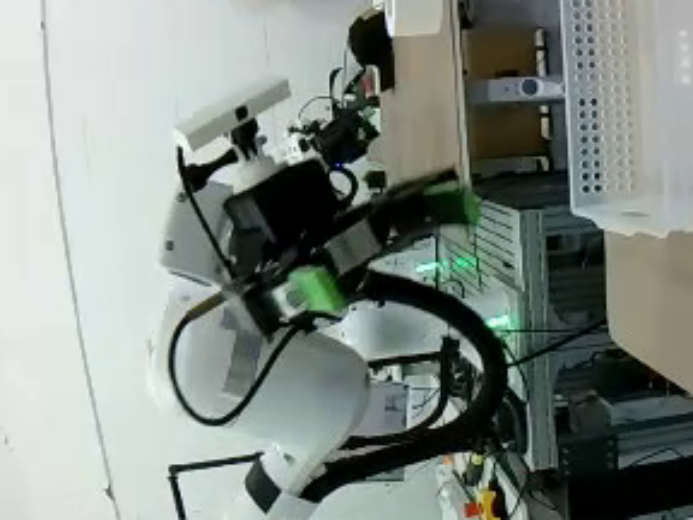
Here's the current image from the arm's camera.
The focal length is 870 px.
Which is nearest the camera out of the surface at (443, 15) and the surface at (85, 343)? Answer in a sentence.
=> Depth-wise, of the surface at (443, 15) and the surface at (85, 343), the nearer is the surface at (443, 15).
Which is nearest the camera out of the surface at (275, 61) and the surface at (422, 87)? Answer in a sentence.
=> Depth-wise, of the surface at (275, 61) and the surface at (422, 87), the nearer is the surface at (422, 87).
What is the depth value of the surface at (150, 473)? Answer in a sentence.
=> The range from the camera to the surface at (150, 473) is 464 cm.
Work out how far the surface at (150, 473) is from the surface at (34, 383). Answer in a sentence.
=> A string stretched from the surface at (150, 473) to the surface at (34, 383) would measure 80 cm.
Distance of the surface at (34, 383) from the lens? Answer in a sentence.
=> The surface at (34, 383) appears at a camera distance of 448 cm.
I want to know how far the surface at (99, 323) is from the camera. Answer in a sentence.
=> The depth of the surface at (99, 323) is 453 cm.
Could you work out the distance between the surface at (443, 15) and the surface at (422, 87)? Answer in a sentence.
=> The 3D distance between the surface at (443, 15) and the surface at (422, 87) comes to 31 cm.
